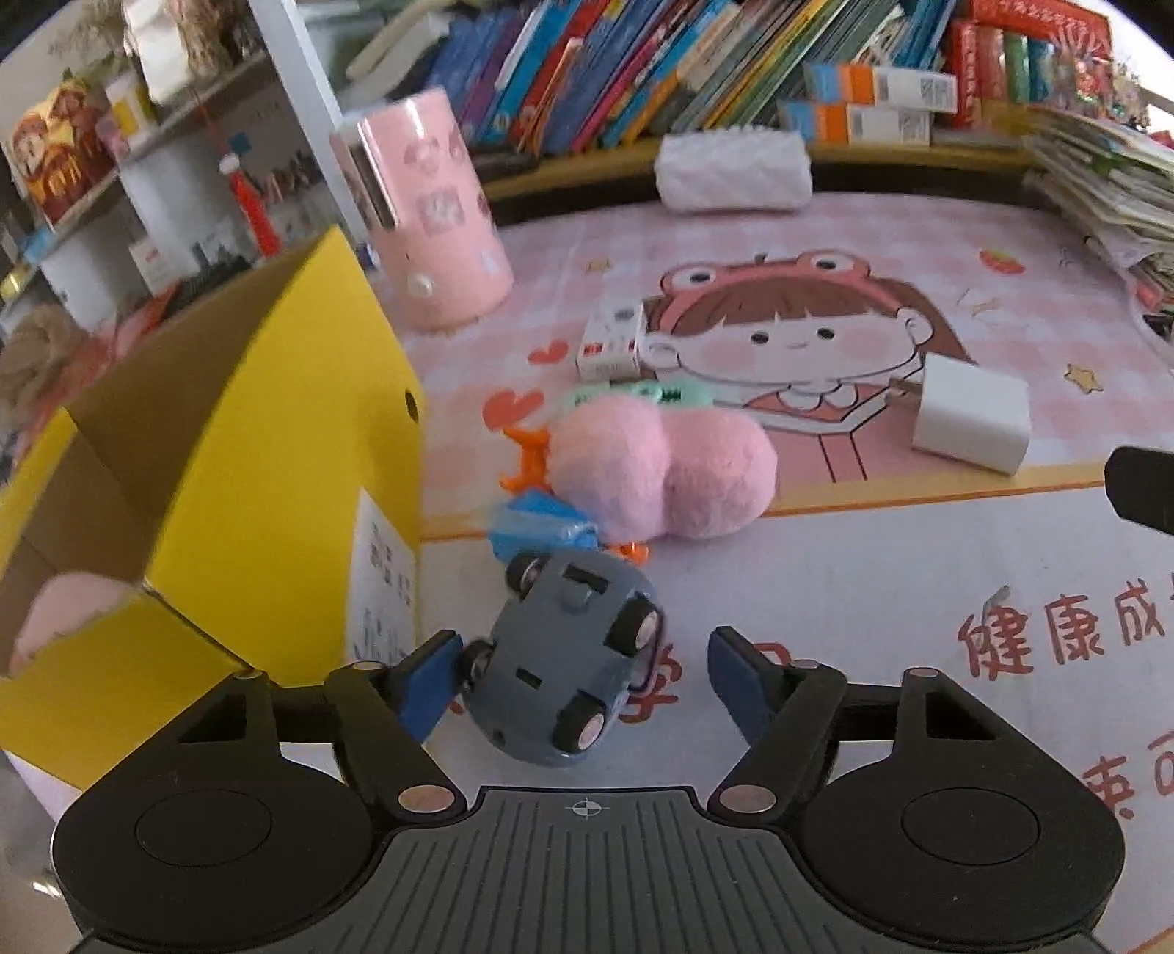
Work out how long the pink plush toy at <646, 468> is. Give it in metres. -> Approximately 0.075m.
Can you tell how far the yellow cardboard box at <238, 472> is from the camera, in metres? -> Close to 0.118m.
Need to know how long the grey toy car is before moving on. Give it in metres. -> It's 0.060m long.
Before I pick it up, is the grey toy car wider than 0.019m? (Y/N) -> Y.
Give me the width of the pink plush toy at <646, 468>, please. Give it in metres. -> I'd say 0.044m.
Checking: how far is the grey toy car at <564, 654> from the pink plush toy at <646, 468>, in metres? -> I get 0.064m.
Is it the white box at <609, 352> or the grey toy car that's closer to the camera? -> The grey toy car is nearer the lens.
